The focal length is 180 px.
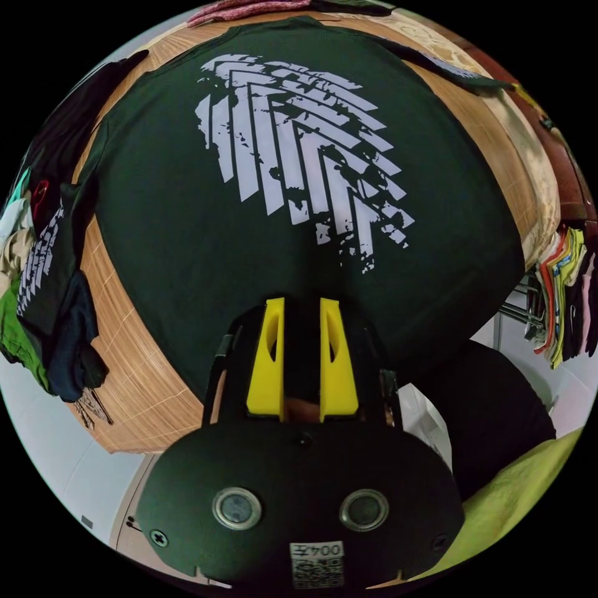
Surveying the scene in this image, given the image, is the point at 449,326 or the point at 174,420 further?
the point at 174,420

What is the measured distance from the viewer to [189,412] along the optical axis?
10.29 inches

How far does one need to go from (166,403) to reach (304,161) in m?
0.472

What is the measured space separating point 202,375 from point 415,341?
327mm

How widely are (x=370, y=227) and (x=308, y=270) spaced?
0.091 meters

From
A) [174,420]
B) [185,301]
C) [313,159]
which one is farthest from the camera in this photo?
[174,420]

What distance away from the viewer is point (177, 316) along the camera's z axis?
211 millimetres

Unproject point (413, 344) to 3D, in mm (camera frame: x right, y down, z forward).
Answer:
(165, 57, 223)

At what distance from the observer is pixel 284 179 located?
17.1cm

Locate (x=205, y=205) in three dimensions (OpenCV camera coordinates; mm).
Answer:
(-120, -124, 176)

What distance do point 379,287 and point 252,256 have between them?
0.516 ft

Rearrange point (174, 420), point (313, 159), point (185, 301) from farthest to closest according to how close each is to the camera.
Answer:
1. point (174, 420)
2. point (185, 301)
3. point (313, 159)

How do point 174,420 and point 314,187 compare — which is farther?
point 174,420

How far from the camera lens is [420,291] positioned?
8.01 inches

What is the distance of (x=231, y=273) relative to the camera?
199 millimetres

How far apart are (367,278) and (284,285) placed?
0.329 ft

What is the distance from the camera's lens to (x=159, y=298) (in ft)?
0.668

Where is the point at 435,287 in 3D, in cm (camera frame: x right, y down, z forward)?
(18.6, -2.6, 20.1)

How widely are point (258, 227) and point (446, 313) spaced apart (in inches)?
11.37

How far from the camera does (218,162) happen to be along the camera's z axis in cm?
16.1

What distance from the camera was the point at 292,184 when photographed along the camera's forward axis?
0.172 m

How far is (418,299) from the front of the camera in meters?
0.206
